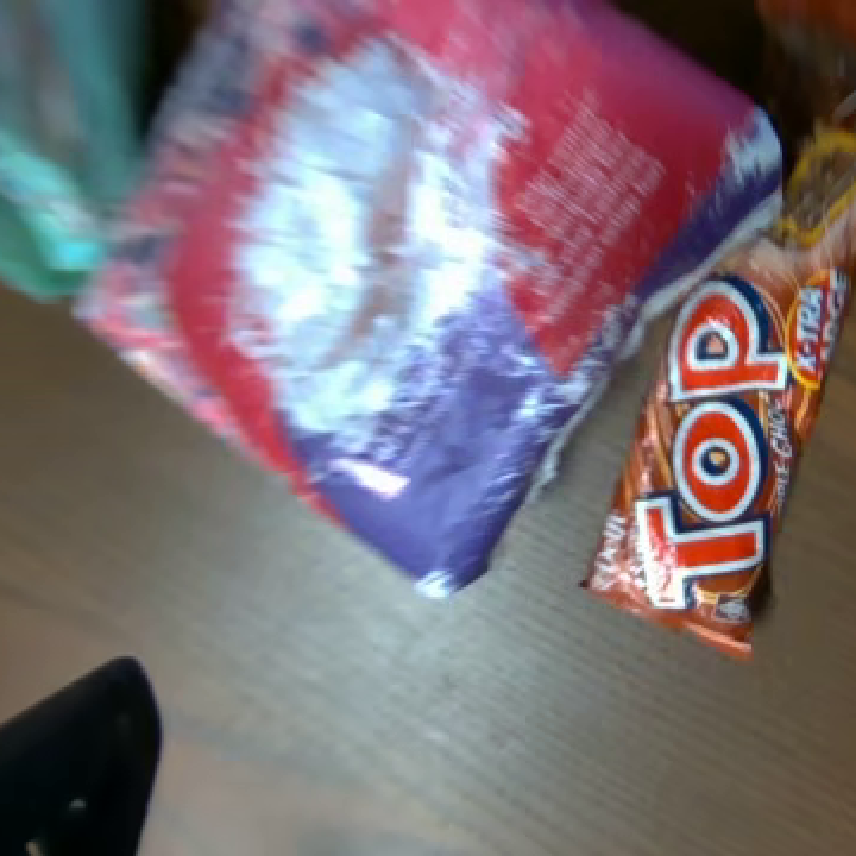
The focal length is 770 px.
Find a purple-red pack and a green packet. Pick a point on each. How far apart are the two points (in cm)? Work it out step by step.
Purple-red pack: pixel (460, 174), depth ≈ 15.4 cm
Green packet: pixel (10, 200), depth ≈ 20.4 cm
Gap in the image plane ≈ 12.5 cm
Depth gap = 20.4 - 15.4 = 5.0 cm
Total distance = √(gap in the image plane² + depth gap²) = √(12.5² + 5.0²) = 13.5 cm
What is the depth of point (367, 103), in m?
0.156
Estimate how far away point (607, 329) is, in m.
0.156
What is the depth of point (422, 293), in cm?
16.3
